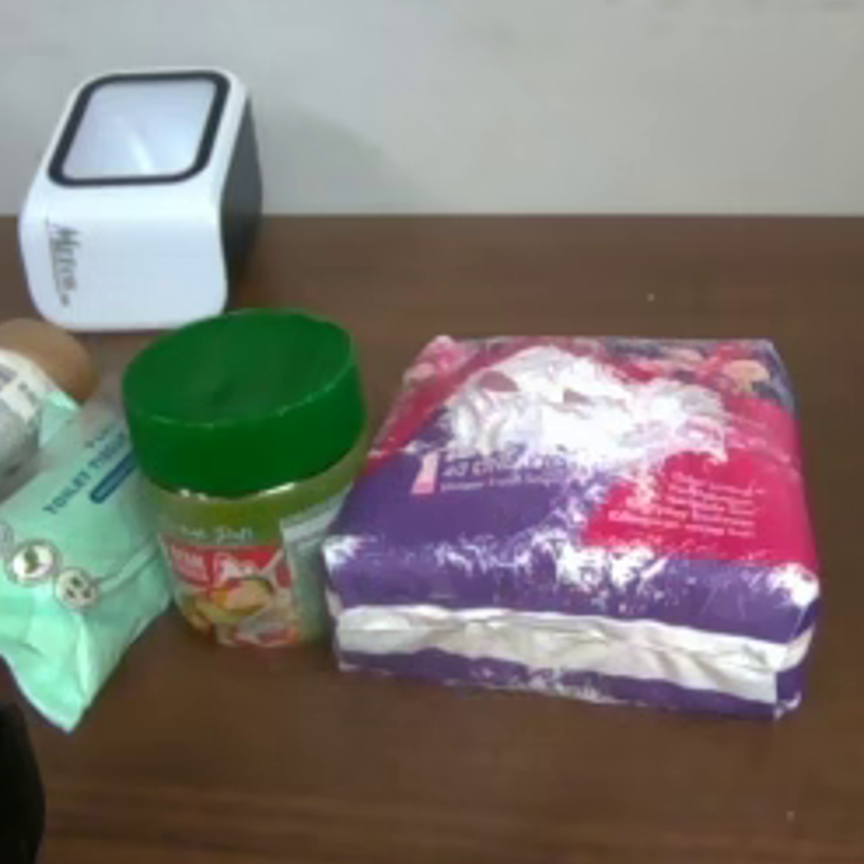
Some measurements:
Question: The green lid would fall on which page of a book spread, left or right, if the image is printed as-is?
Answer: left

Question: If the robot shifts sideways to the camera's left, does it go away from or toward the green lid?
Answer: toward

